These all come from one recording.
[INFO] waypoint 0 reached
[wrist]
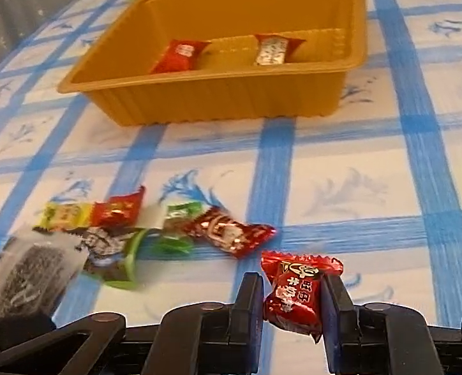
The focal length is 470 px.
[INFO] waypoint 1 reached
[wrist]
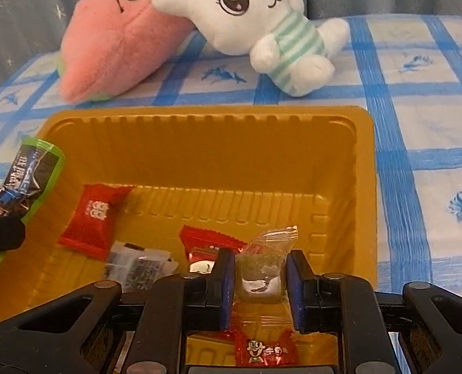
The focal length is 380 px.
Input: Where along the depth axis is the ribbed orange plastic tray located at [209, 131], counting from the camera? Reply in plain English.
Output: The camera is 11.2 inches from the ribbed orange plastic tray located at [209, 131].
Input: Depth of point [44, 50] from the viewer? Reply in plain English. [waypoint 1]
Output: 27.6 inches from the camera.
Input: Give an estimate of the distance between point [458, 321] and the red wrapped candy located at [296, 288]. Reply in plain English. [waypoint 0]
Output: The distance is about 5.6 inches.
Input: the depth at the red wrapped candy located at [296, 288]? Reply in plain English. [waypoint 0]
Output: It's 5.3 inches away.
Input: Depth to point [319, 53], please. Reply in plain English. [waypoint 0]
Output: Somewhere near 18.5 inches.
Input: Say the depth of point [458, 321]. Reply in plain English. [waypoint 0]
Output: It's about 8.9 inches away.
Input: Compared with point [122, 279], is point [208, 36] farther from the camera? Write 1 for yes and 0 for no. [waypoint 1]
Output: 1
